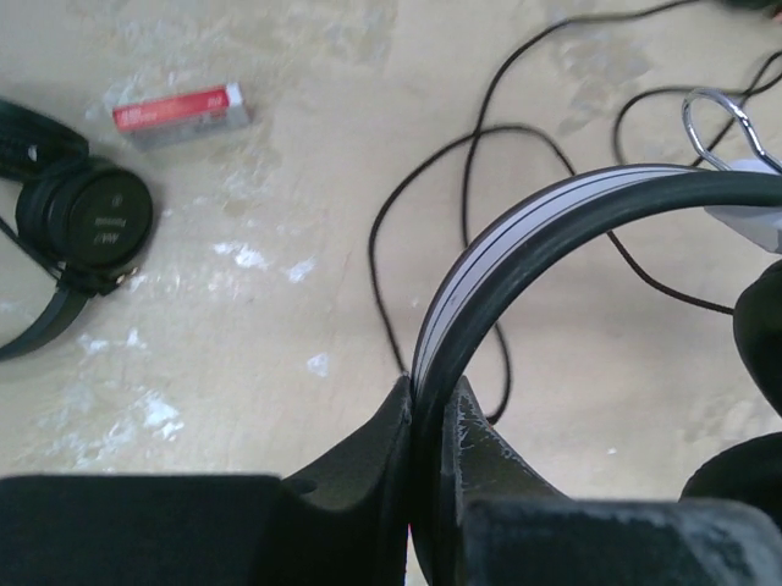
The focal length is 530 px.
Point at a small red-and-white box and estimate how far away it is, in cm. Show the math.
Pixel: (166, 121)
Opposite edges: (119, 130), (244, 104)
Span in the image = √((244 − 119)² + (130 − 104)²) = 128 px
True span ≈ 7.5 cm
Distance from the camera = focal length × true span / span in the image = 530 × 7.5 / 128 = 31.1 cm
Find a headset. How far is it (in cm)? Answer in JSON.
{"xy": [83, 200], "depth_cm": 29.2}
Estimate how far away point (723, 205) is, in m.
0.127
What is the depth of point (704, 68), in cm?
47.5
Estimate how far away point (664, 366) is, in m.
0.462
